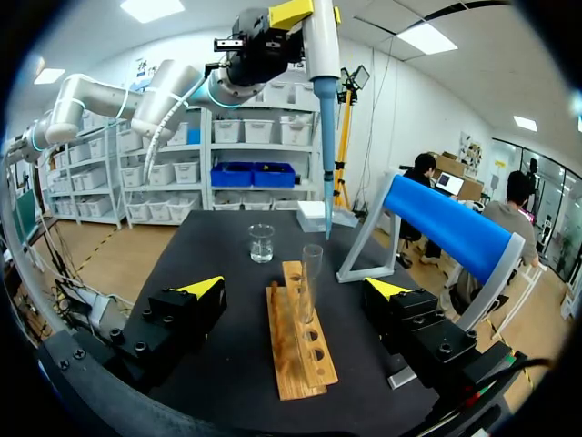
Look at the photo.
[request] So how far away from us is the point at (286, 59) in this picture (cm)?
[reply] 18.5 cm
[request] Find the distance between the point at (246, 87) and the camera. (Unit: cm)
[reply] 25.0 cm
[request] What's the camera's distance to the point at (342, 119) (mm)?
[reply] 2237 mm
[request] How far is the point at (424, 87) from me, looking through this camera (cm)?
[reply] 216.9 cm
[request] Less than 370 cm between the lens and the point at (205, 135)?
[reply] yes
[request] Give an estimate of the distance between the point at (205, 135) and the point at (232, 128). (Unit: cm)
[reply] 26.9 cm
